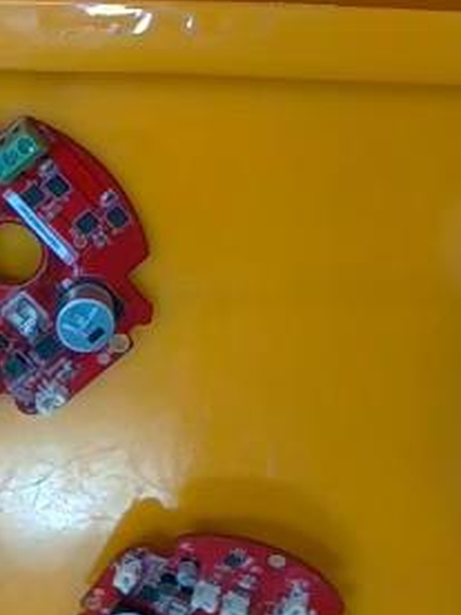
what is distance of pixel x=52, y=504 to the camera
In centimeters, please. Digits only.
30.3
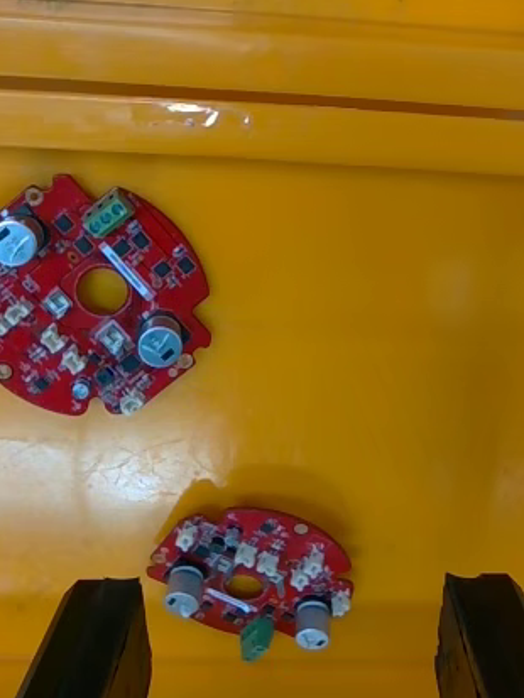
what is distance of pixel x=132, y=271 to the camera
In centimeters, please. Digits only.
25.3
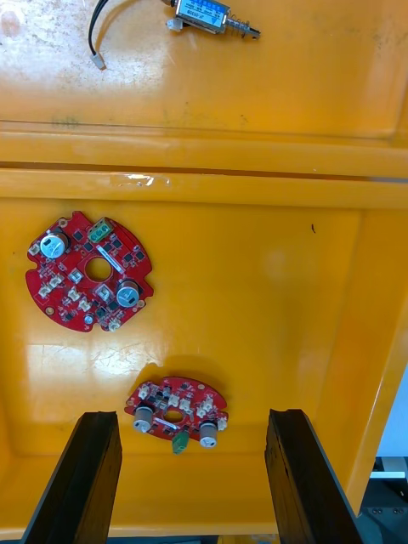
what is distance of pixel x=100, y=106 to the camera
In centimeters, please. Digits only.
22.0
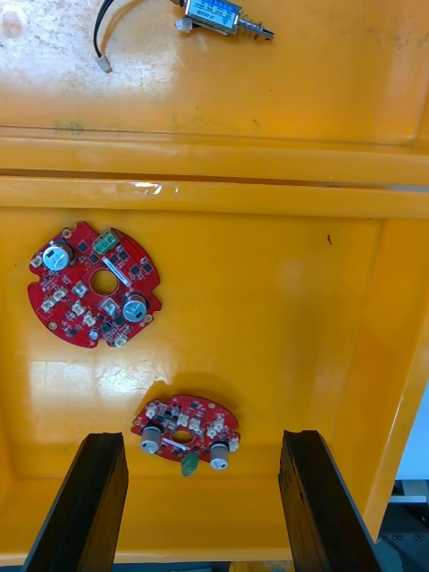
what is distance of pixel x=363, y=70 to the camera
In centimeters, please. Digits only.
21.6
